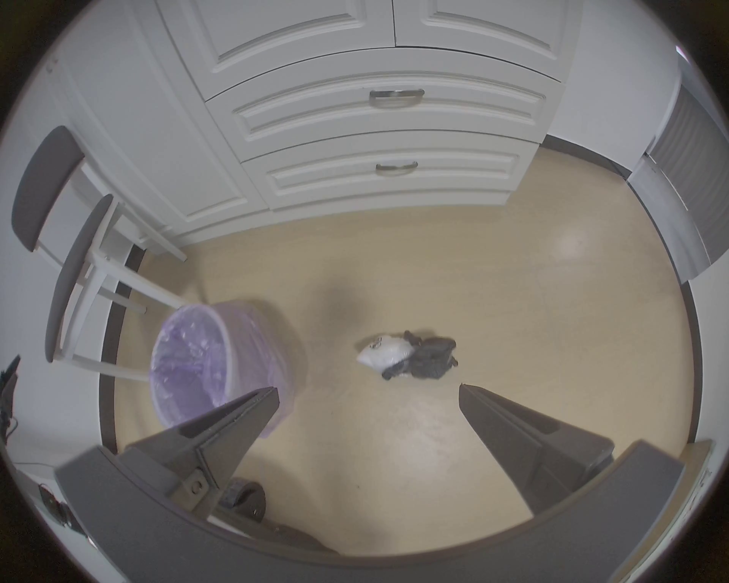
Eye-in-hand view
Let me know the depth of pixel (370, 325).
Pixel (370, 325) sits about 47.7 centimeters away.
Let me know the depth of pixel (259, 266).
Pixel (259, 266) sits about 59.0 centimeters away.
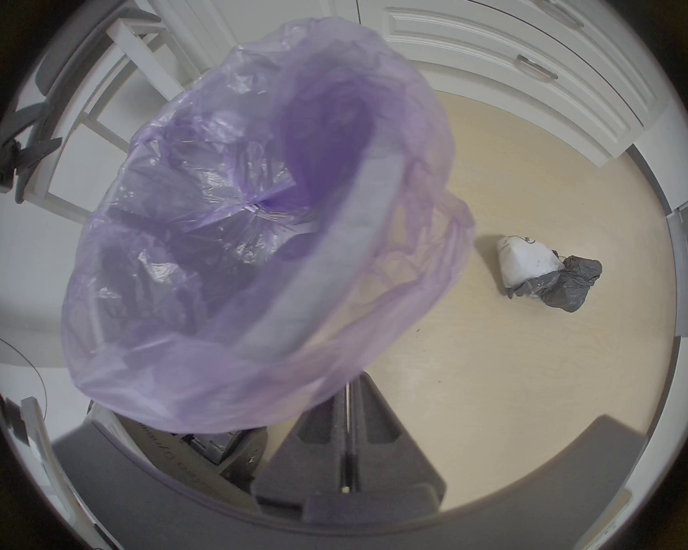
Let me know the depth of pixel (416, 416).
Pixel (416, 416) sits about 23.1 centimeters away.
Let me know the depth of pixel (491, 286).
Pixel (491, 286) sits about 24.4 centimeters away.
